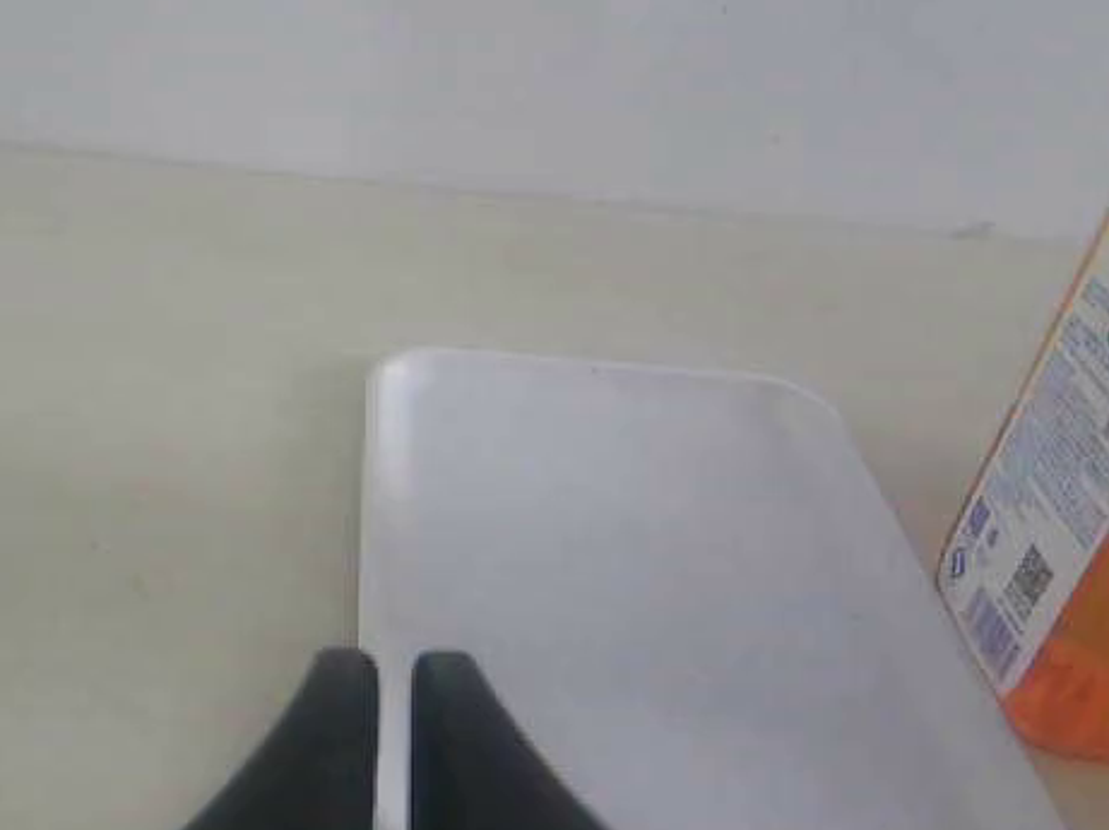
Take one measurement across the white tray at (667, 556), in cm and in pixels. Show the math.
Physical size ~ 20.0 cm
Edges: (362, 612), (971, 663)
Apparent size = sqrt((971 - 362)**2 + (663 - 612)**2) = 611 px
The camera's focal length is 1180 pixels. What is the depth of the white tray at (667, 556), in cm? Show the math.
Distance = focal length * physical size / apparent size = 1180 * 20.0 / 611 = 38.6 cm
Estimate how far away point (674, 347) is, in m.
0.556
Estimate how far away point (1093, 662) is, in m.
0.350
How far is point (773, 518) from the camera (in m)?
0.448
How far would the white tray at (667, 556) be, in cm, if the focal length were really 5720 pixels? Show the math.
Distance = focal length * physical size / apparent size = 5720 * 20.0 / 611 = 187.2 cm
